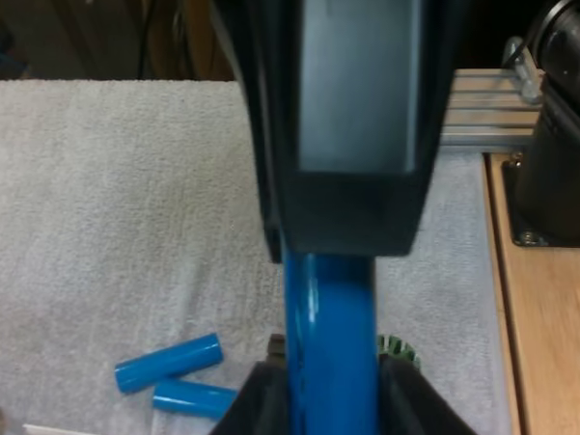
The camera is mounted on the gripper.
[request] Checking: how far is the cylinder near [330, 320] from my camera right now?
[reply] 9.4 centimeters
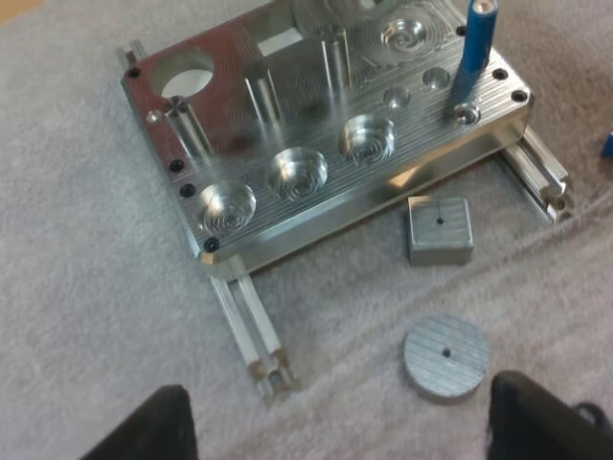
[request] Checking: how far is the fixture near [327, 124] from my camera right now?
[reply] 39.6 centimeters
